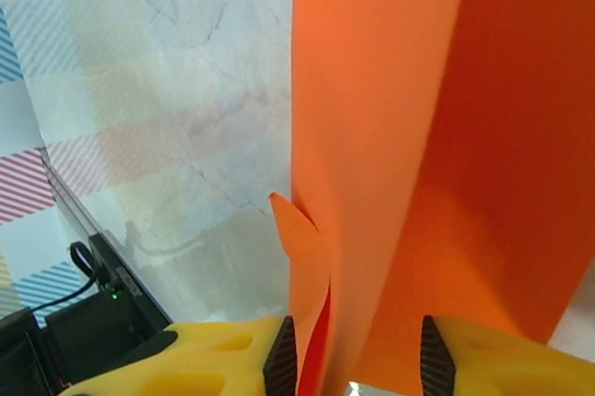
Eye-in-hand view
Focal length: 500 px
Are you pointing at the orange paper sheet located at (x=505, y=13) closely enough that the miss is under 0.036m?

No.

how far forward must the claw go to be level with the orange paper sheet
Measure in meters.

0.017m.

